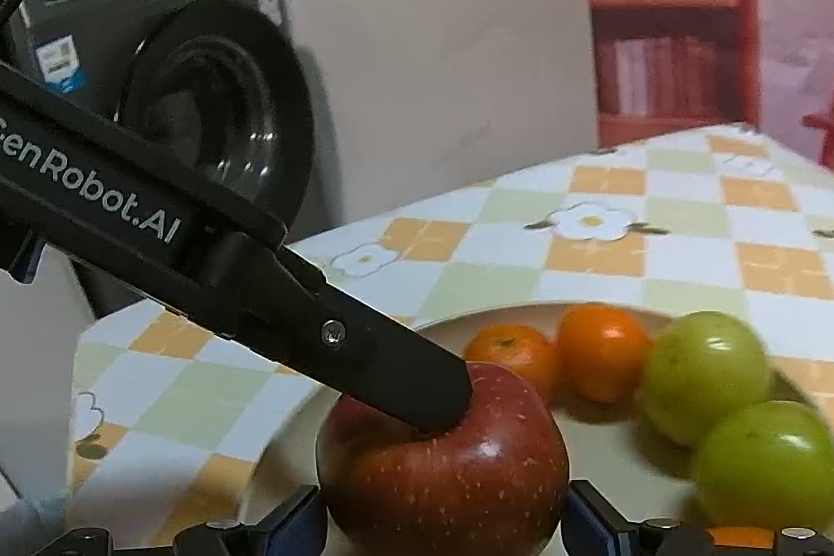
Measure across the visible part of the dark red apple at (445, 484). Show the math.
Real size ~ 5.3 cm
Edge pixels: (330, 514), (566, 453)
Size in the image = sqrt((566 - 330)**2 + (514 - 453)**2) = 244 px
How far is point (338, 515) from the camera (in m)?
0.13
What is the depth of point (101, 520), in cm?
22.3
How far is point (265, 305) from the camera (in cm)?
10.1
